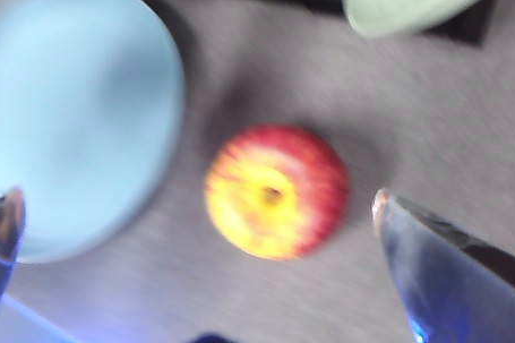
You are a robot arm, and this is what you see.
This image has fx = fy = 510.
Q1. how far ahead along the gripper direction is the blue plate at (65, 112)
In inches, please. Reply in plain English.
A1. 9.0 in or so.

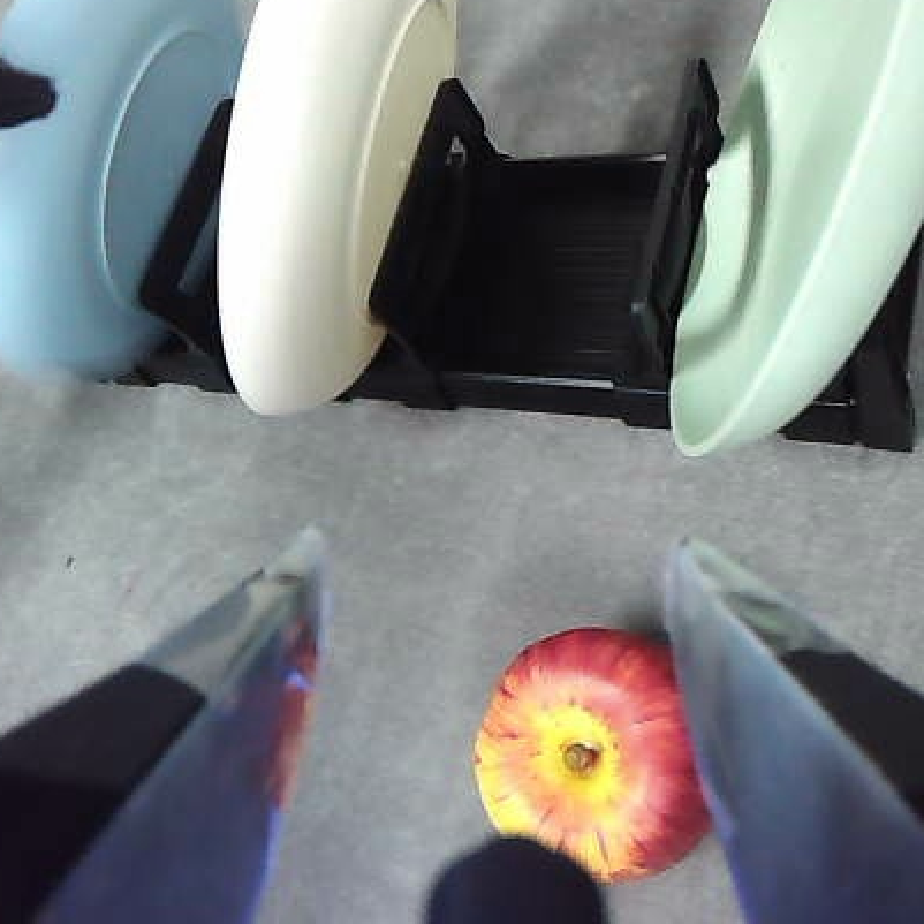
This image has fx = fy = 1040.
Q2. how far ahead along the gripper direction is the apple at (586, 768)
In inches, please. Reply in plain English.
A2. 4.4 in or so.

